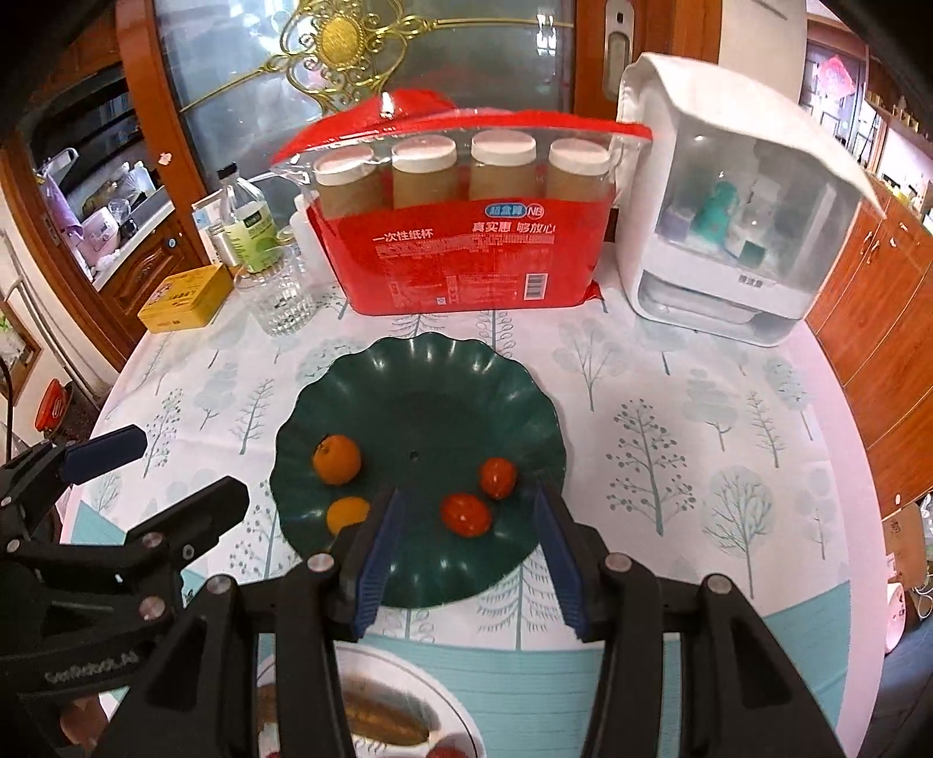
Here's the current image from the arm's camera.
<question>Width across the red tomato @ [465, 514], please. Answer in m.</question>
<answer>0.037</answer>
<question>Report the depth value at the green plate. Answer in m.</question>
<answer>0.315</answer>
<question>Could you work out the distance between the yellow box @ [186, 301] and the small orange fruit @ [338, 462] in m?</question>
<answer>0.401</answer>
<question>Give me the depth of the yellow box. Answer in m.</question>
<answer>0.396</answer>
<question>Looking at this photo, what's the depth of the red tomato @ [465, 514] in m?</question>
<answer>0.237</answer>
